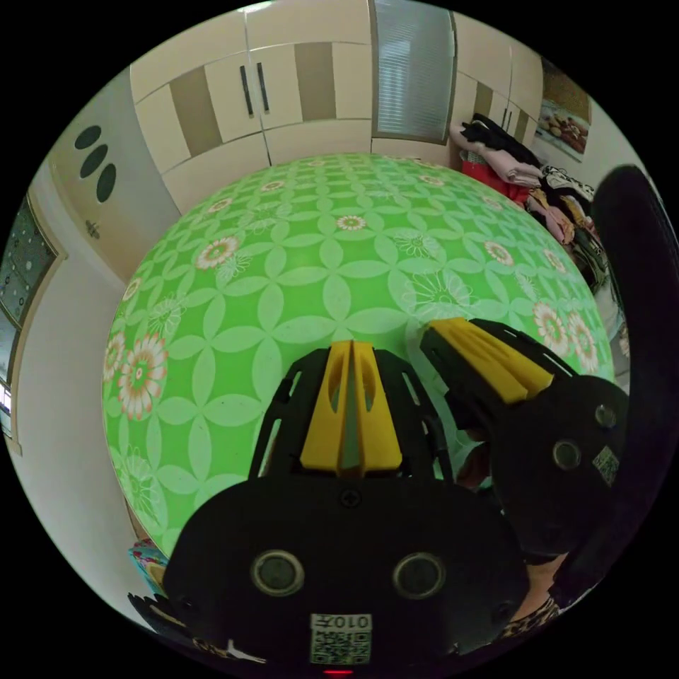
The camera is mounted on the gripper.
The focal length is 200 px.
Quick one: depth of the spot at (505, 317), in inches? Around 11in.
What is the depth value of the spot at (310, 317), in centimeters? 29cm from the camera.
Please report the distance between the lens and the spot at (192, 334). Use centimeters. Somewhere near 29cm.
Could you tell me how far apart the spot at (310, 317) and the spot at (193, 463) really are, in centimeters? I get 28cm.
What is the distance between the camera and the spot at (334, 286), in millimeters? 318mm, roughly.
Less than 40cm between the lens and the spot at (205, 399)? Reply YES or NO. YES
